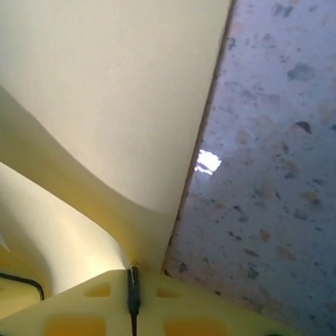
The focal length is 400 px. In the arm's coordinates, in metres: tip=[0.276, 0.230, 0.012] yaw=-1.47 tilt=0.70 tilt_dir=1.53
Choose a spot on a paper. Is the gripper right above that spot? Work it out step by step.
Paper: at (97, 26)
Going straight down, the gripper lands at: (149, 280)
Gap right in the picture ~ -0.012 m
Gap up in the picture ~ 0.059 m
Picture right, in the arm's axes = (cos(yaw), sin(yaw)) = (cos(-1.47), sin(-1.47)) = (0.101, -0.995)
Picture up, in the arm's axes = (-sin(yaw), cos(yaw)) = (0.995, 0.101)
Move = gap right * picture right + gap up * picture up = -0.012 * (0.101, -0.995) + 0.059 * (0.995, 0.101) = (0.057, 0.018) m
Target = tip + move = (0.276, 0.230) + (0.057, 0.018) = (0.333, 0.248) m
Length of the move = sqrt(0.057**2 + 0.018**2) = 0.060 m
Lined up (within 0.02 m)? 0.060 >= 0.02, so no
